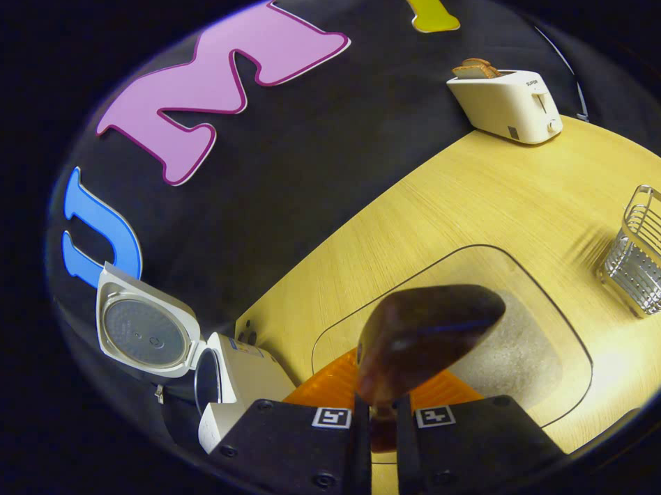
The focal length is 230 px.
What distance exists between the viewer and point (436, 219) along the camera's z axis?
1.126ft

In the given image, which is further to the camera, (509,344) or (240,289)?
(240,289)

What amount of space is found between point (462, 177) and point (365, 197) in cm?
20.9

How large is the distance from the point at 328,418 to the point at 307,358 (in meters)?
0.354

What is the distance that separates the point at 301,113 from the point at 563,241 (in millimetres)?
422

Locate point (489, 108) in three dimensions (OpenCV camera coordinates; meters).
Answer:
(0.275, -0.308, 0.264)

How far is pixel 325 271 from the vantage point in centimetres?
48.3

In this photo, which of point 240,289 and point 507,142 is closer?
point 507,142

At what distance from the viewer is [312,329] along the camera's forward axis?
0.410 m

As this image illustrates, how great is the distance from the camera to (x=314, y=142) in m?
0.341

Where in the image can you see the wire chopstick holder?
(655, 250)

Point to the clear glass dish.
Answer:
(553,408)

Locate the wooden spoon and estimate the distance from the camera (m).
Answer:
(424,338), 0.052 m

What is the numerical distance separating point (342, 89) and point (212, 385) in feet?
1.748

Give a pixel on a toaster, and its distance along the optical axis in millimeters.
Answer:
(508, 105), 207 millimeters

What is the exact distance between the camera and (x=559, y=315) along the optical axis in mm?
130

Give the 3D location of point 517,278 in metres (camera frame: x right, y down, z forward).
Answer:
(0.215, 0.040, 0.195)

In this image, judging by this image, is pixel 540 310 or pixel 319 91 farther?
pixel 319 91

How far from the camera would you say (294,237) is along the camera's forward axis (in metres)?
0.490

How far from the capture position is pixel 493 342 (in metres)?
0.170

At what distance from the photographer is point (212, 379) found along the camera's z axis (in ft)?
0.776
